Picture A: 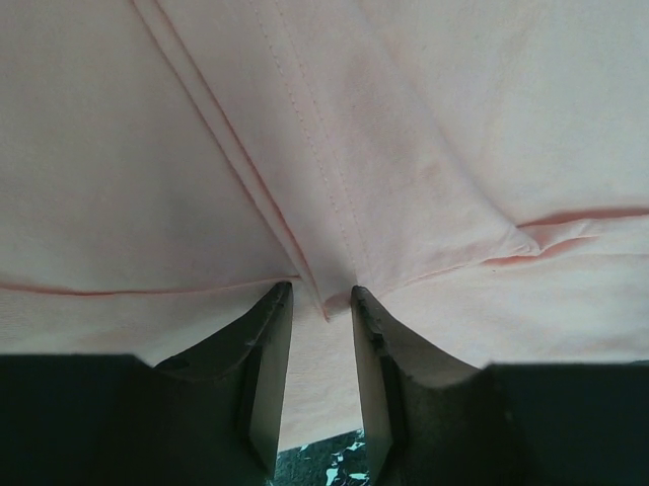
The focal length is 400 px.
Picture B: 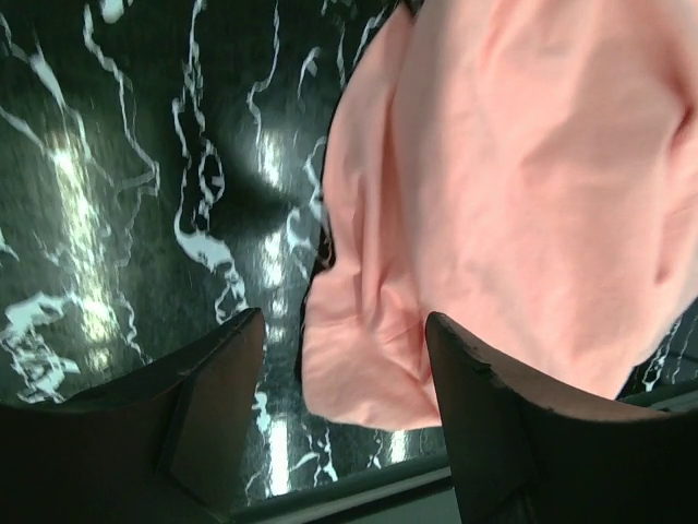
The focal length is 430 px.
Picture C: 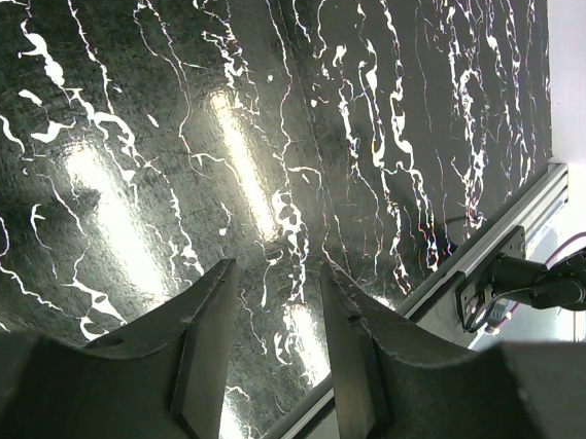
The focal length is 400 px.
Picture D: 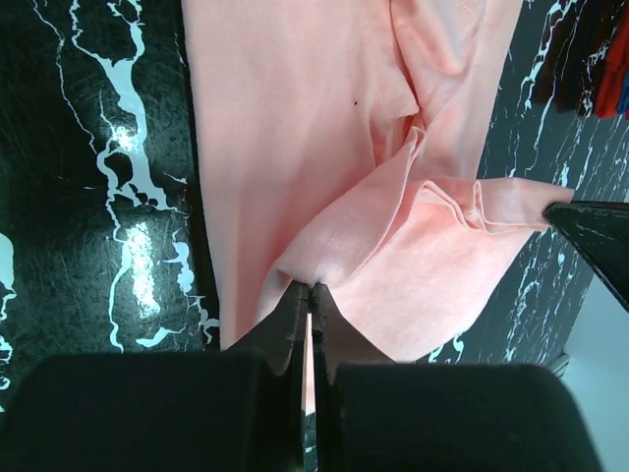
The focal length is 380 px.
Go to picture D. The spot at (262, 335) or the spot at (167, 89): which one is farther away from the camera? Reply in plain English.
That's the spot at (167, 89).
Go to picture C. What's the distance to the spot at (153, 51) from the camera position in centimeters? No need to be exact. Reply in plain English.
25 centimetres or so.
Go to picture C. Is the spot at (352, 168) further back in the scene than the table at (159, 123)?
yes
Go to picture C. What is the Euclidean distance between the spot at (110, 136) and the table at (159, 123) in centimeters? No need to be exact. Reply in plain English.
Straight line: 3 centimetres.
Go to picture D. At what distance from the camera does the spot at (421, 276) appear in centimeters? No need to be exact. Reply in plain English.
Roughly 27 centimetres from the viewpoint.
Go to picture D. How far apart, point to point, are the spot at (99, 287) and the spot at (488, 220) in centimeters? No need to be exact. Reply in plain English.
21 centimetres
